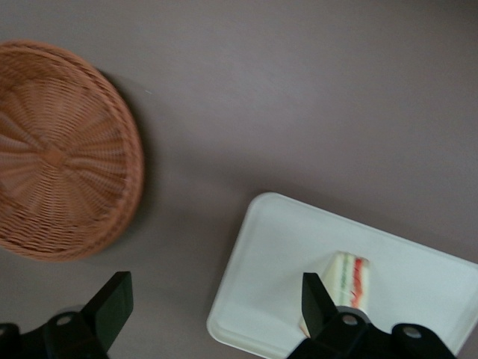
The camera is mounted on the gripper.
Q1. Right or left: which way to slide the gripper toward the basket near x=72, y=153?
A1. Left

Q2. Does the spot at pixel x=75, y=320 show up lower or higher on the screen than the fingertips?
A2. Lower

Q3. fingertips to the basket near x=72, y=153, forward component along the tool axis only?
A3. Approximately 27.2 cm

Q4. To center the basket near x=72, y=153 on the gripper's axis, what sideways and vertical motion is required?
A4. Left: 23.4 cm, then up: 5.2 cm

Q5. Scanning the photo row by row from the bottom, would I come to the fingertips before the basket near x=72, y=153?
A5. Yes

